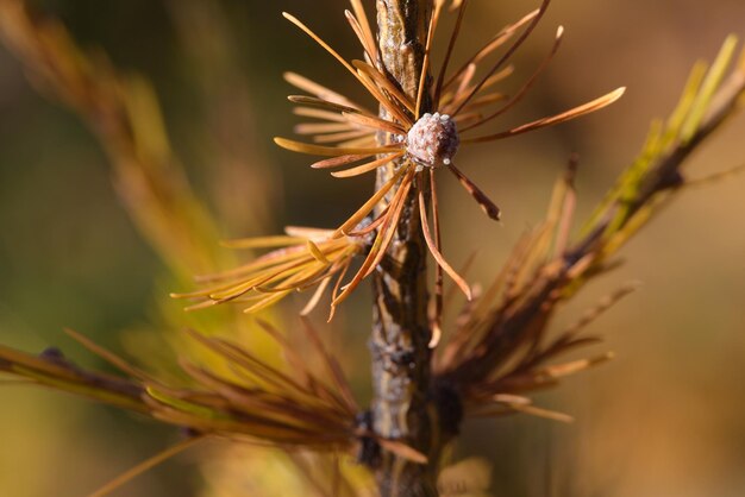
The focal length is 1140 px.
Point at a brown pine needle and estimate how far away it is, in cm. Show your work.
Location: (553, 118)
Opposite edges: (462, 143), (625, 90)
Apparent span = √((625 − 462)² + (143 − 90)²) = 171 px
Actual span ≈ 2.3 cm
Depth = focal length × actual span ÷ apparent span = 1140 × 2.3 ÷ 171 = 15.3 cm
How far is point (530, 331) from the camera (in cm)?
19.7
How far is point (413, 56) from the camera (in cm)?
15.8
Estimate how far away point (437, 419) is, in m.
0.190
